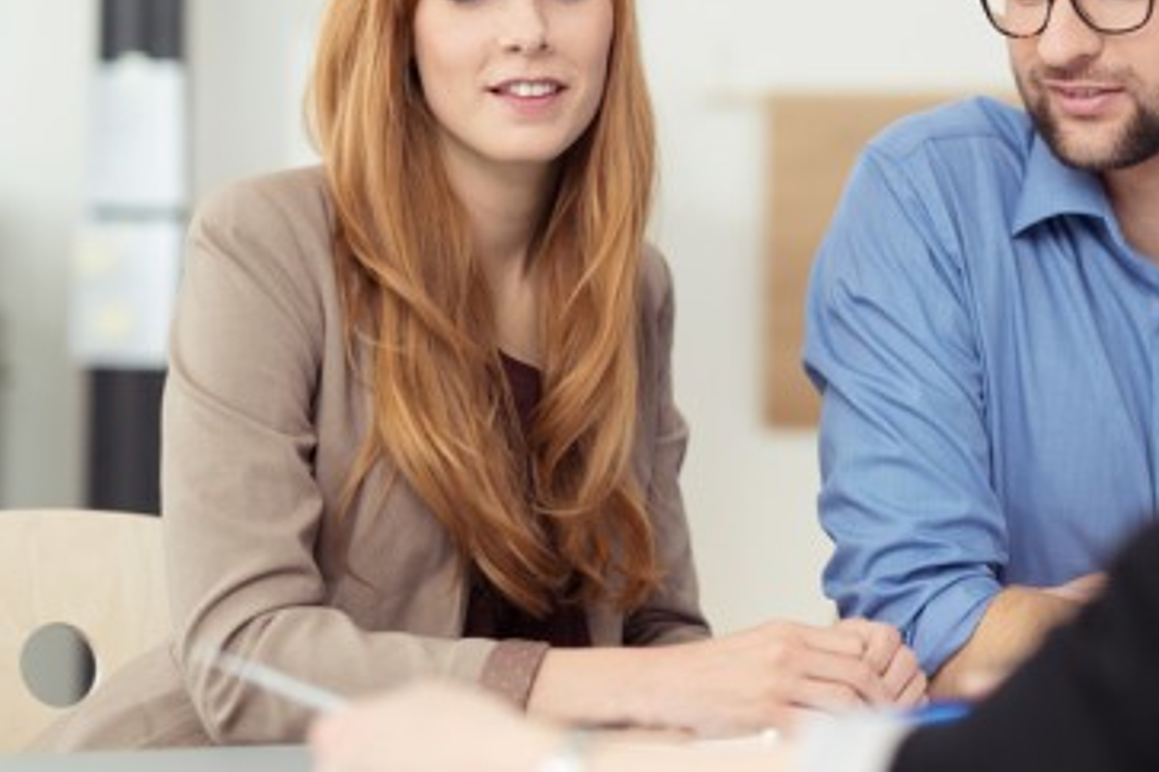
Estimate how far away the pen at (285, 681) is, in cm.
259.8
